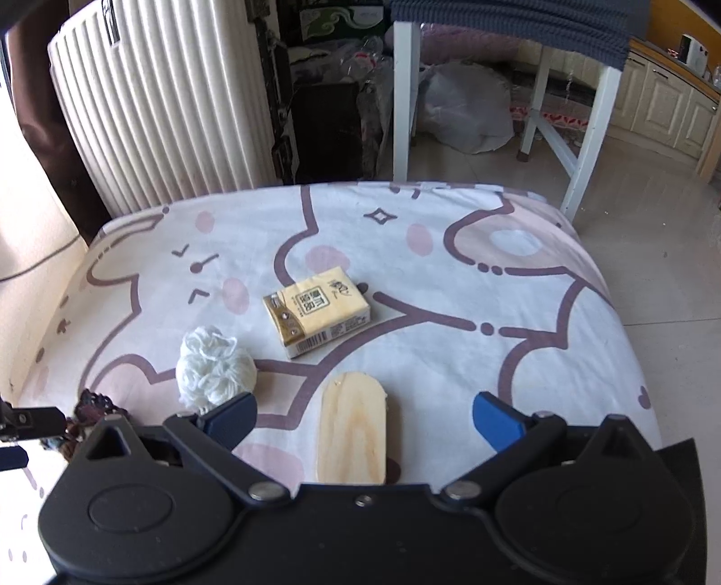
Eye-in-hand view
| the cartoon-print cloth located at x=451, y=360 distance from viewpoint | 26.3 centimetres |
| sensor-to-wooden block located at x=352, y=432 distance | 20.9 centimetres |
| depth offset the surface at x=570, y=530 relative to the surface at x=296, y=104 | -52.7 centimetres |
